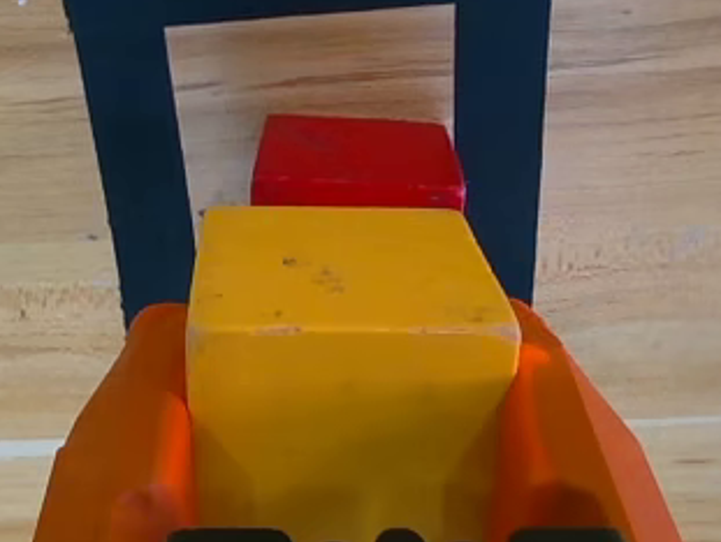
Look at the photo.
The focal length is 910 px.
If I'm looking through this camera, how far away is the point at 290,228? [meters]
0.136 meters.
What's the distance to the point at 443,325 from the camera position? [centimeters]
Around 11.7 centimeters.
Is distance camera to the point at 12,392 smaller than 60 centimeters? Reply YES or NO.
YES
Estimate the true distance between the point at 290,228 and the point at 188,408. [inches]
approx 1.3 inches
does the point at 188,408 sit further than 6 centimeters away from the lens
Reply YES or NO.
YES
